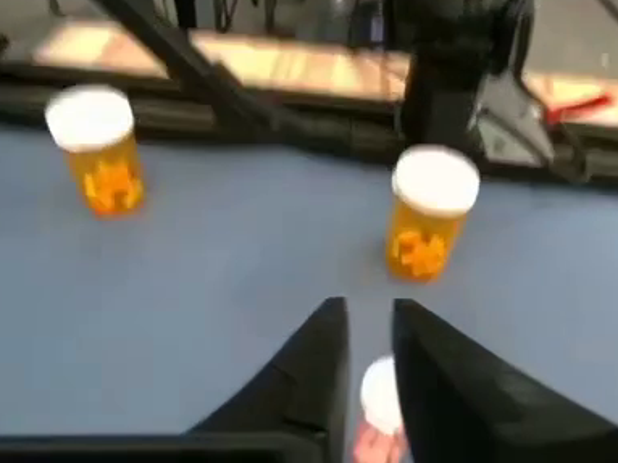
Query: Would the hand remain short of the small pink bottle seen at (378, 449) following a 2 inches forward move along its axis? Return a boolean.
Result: true
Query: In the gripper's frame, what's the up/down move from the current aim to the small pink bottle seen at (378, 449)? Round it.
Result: down by 4 inches
